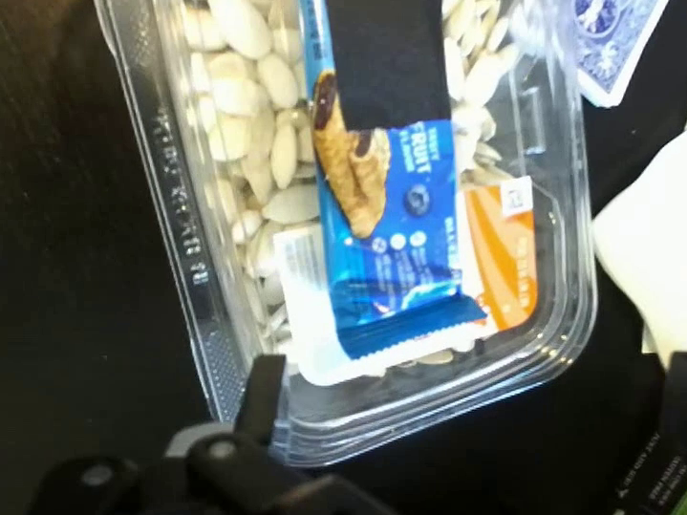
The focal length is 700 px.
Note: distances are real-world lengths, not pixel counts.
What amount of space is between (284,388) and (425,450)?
0.629 feet

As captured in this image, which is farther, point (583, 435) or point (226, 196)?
point (583, 435)

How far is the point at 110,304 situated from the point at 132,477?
0.159m

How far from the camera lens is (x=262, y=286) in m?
0.218

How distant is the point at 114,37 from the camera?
183 millimetres

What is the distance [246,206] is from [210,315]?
0.046 metres

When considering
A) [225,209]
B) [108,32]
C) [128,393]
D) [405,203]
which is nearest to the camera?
[108,32]

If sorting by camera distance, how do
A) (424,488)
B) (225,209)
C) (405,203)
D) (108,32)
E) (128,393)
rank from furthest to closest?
(424,488), (128,393), (225,209), (405,203), (108,32)

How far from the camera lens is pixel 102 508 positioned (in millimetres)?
96

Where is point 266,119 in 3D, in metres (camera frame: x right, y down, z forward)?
(-0.025, -0.044, 0.225)

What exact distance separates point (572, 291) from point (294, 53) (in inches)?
4.98

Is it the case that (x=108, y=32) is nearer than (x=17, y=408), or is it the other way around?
(x=108, y=32)

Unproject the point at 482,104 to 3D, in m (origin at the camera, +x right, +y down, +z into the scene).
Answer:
(0.046, -0.051, 0.236)

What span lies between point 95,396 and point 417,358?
12.0 cm

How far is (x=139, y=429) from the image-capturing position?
0.264 meters

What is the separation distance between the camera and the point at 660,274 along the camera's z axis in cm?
34.6

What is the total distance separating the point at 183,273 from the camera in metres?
0.198

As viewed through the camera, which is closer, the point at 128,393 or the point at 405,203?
the point at 405,203

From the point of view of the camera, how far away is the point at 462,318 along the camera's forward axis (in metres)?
0.217

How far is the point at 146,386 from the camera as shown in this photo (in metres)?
0.263

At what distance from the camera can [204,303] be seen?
0.203 meters

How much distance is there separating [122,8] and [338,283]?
92mm

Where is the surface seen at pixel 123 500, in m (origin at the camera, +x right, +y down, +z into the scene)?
(-0.032, 0.035, 0.099)
